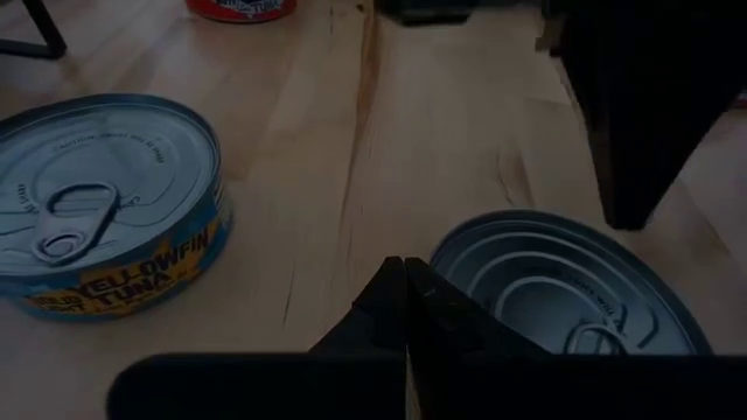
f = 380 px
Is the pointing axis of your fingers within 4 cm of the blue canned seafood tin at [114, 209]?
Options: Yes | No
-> No
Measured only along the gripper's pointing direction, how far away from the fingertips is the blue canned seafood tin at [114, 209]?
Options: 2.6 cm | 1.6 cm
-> 1.6 cm
